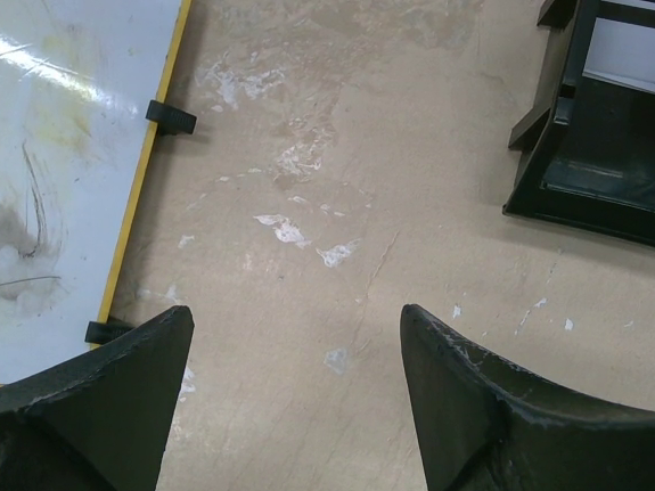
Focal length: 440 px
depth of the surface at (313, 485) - 28.9 centimeters.
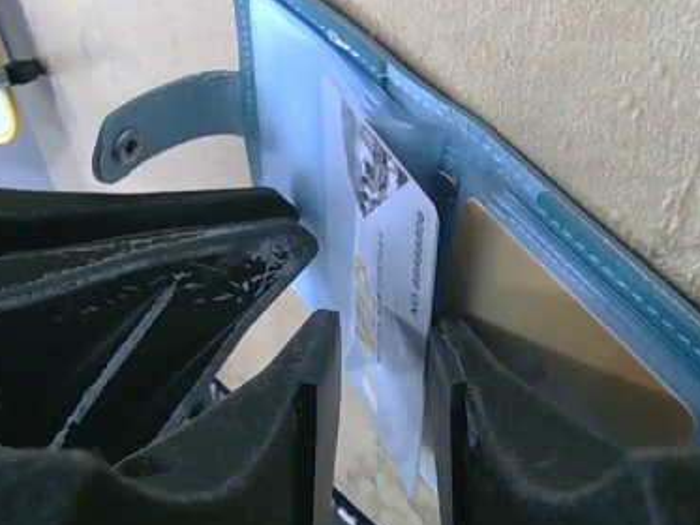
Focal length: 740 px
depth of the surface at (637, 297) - 10.7 centimeters.
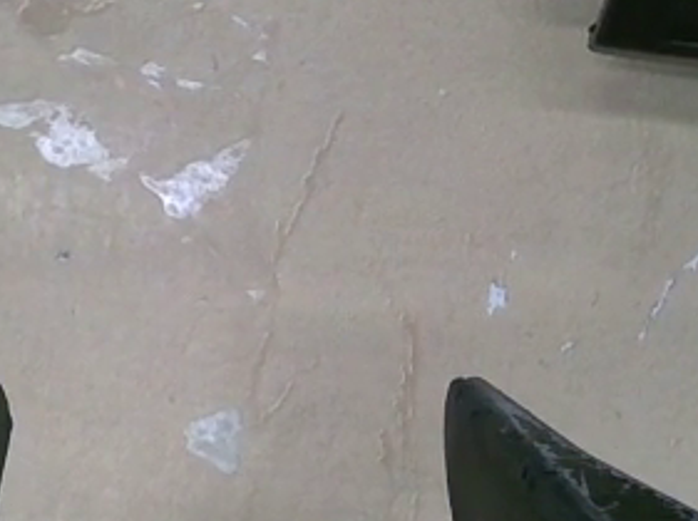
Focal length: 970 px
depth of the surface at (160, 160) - 26.2 centimeters.
